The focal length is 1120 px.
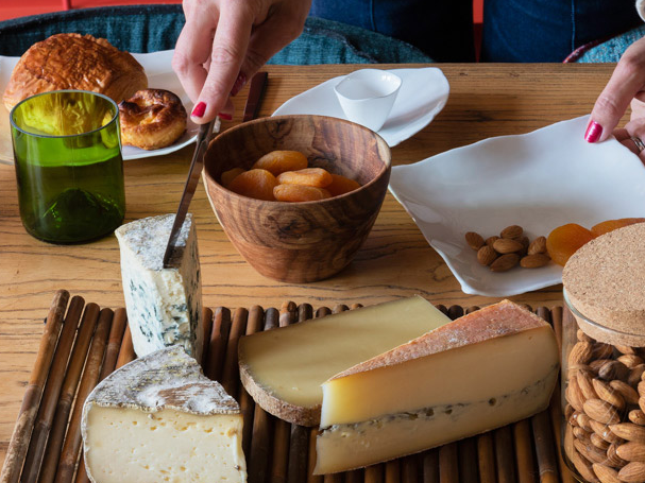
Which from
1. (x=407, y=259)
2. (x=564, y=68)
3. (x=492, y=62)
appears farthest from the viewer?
(x=492, y=62)

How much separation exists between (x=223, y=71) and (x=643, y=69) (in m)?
0.49

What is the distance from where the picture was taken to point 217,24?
1.35m

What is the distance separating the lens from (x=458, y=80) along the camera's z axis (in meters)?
1.62

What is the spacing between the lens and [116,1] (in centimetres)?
310

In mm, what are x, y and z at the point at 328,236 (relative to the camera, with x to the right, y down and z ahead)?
(7, -5, 1120)

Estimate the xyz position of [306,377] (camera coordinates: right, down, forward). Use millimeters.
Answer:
(-14, 117, 963)

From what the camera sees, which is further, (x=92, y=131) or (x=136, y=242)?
(x=92, y=131)

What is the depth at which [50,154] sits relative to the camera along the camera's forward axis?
1243 millimetres

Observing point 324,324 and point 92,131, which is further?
point 92,131

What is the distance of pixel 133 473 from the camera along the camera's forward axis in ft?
2.91

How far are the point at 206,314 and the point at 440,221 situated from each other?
0.30 metres

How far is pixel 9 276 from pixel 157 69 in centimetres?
52

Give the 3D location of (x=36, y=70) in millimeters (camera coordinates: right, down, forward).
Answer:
(-376, -225, 1501)

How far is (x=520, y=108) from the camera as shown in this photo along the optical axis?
1.53 metres

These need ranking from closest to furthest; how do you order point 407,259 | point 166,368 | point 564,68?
point 166,368 → point 407,259 → point 564,68

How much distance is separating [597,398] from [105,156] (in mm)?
661

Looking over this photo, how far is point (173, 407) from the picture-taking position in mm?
862

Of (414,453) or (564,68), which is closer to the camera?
(414,453)

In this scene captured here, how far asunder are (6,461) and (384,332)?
335 mm

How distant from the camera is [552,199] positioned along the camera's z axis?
1.29 m

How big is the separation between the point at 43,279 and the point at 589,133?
650 millimetres

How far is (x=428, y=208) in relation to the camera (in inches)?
50.1
